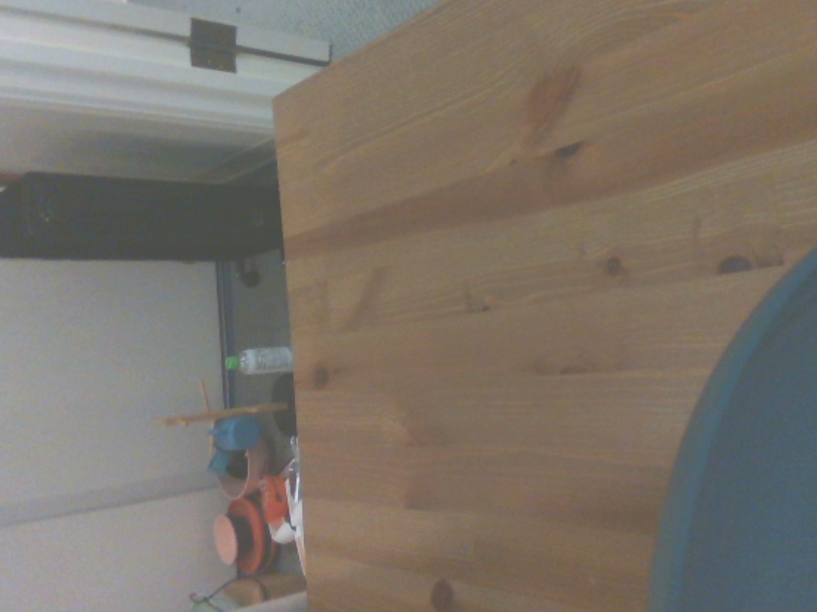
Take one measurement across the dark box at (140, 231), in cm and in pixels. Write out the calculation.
True span ≈ 18.2 cm
Edge pixels: (140, 260), (141, 180)
Apparent span = sqrt((141 - 140)^2 + (260 - 180)^2) = 80 px
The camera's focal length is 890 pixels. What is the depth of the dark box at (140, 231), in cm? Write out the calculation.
Distance = focal length * true span / apparent span = 890 * 18.2 / 80 = 202.5 cm
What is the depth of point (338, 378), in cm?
74.2
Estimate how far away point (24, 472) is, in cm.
202.7
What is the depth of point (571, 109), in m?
0.55
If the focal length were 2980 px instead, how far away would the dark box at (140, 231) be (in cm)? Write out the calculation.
Distance = focal length * true span / apparent span = 2980 * 18.2 / 80 = 678.0 cm
